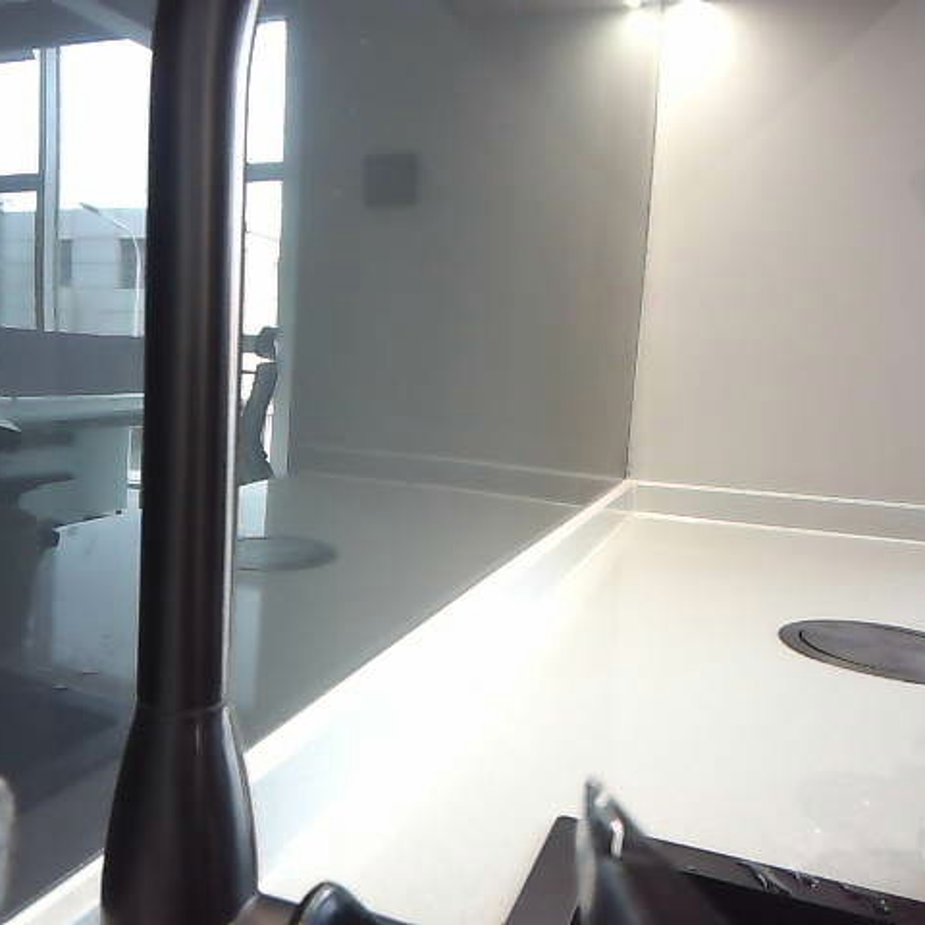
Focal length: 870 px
Prompt: Left or right of the gripper: the faucet stem located at (x=193, y=484)?
Response: left

